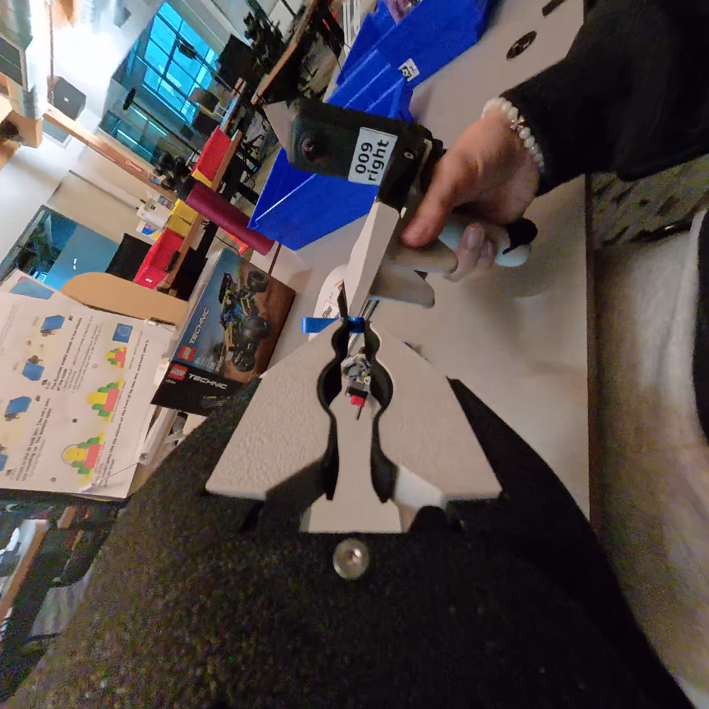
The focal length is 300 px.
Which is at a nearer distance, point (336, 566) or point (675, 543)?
point (336, 566)

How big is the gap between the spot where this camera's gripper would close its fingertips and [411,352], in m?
0.049

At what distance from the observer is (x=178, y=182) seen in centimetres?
216.4

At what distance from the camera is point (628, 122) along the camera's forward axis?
0.192 m

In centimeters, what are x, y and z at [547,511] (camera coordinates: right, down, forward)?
(4.0, 3.2, 6.1)

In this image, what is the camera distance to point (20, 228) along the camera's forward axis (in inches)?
188.66

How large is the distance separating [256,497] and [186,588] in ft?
0.061

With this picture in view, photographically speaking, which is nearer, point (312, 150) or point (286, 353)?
point (312, 150)

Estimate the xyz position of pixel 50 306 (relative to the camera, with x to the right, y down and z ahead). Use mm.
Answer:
(-493, -78, 482)

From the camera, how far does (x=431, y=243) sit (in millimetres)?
176

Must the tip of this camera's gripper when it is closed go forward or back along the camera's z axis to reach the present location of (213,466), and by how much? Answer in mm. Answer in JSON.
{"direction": "back", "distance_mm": 84}

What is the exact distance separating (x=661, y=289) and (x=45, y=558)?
2.257 metres

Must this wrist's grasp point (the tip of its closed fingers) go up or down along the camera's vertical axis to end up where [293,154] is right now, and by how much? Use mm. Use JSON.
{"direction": "up", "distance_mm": 139}

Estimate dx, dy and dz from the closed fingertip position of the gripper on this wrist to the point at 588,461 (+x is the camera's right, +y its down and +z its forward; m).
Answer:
(0.145, 0.081, 0.032)

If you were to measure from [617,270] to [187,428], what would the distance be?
0.762 meters

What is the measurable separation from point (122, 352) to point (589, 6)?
31.02 inches

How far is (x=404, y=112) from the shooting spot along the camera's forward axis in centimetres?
46.0

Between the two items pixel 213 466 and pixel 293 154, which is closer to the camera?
pixel 213 466

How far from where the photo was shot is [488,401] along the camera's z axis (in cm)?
24.0

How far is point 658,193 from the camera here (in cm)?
59.0

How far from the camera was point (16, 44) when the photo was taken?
3.335 m

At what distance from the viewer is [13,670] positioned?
128.8 cm

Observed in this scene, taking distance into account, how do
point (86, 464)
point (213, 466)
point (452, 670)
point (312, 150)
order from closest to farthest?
point (452, 670)
point (213, 466)
point (312, 150)
point (86, 464)

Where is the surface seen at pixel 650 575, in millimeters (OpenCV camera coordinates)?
(196, 147, 197)

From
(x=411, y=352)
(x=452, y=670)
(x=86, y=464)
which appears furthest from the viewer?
(x=86, y=464)

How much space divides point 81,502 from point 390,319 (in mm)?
826
